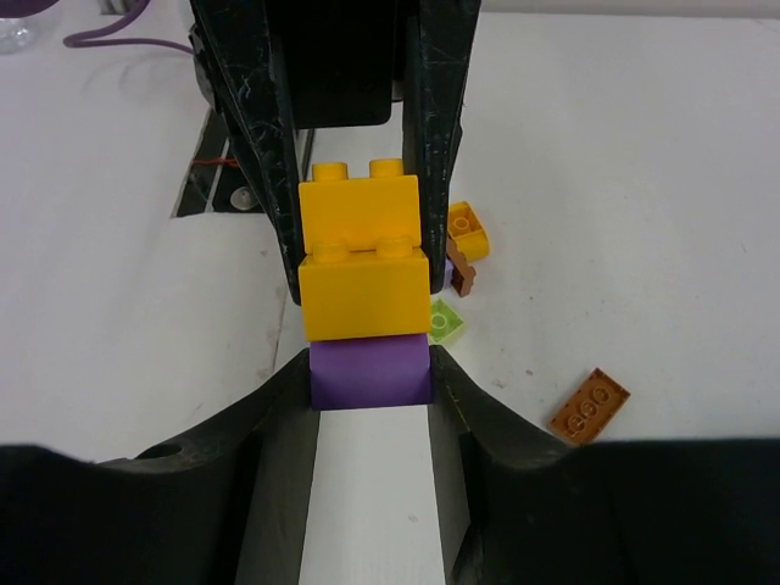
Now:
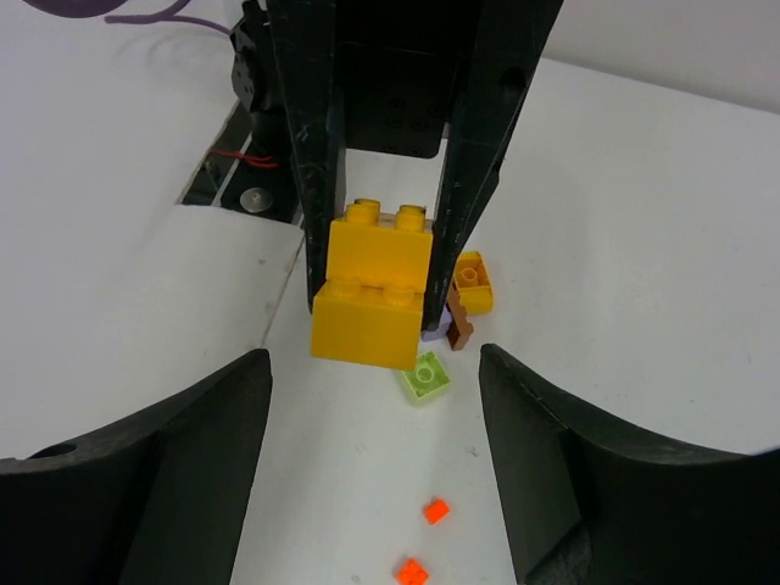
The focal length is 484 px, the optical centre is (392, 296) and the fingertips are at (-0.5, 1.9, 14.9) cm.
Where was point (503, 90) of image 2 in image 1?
[460, 2]
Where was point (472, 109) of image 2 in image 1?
[431, 26]
